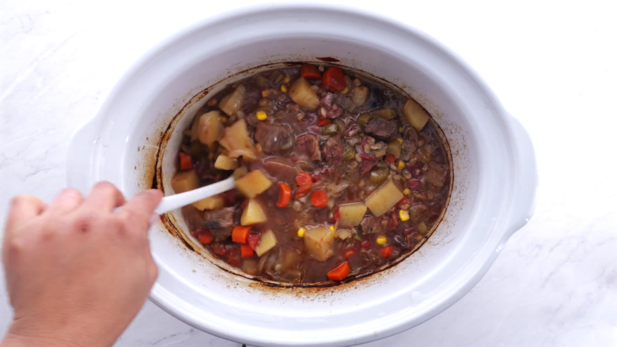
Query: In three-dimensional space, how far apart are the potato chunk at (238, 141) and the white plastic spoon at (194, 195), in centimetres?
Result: ~6.4 centimetres
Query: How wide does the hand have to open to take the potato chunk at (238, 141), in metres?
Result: ~0.021 metres
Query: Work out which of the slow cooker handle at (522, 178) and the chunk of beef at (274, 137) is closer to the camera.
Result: the slow cooker handle
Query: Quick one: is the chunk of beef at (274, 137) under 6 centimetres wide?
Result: yes
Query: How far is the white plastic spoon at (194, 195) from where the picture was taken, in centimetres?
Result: ~44.0 centimetres
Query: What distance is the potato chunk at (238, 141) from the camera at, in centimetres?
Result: ~47.9 centimetres
